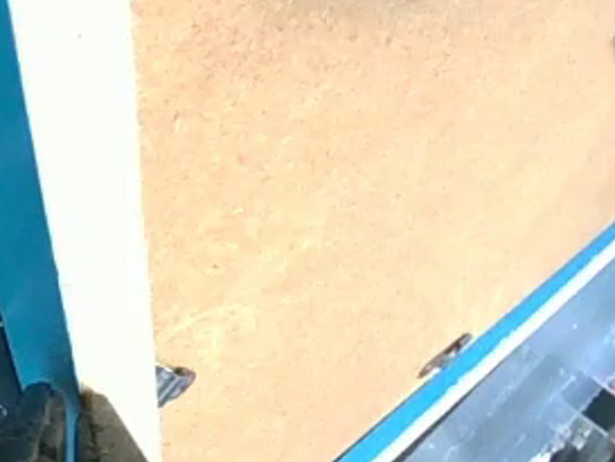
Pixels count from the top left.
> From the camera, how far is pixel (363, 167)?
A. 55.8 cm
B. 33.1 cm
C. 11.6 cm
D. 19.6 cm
D. 19.6 cm
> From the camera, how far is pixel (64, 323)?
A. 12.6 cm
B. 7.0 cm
A. 12.6 cm
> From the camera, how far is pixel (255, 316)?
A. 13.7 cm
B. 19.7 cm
B. 19.7 cm
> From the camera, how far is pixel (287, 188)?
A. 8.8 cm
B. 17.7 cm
B. 17.7 cm
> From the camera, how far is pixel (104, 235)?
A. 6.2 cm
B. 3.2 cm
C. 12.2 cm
C. 12.2 cm
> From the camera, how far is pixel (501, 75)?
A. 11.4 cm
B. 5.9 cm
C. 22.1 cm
C. 22.1 cm
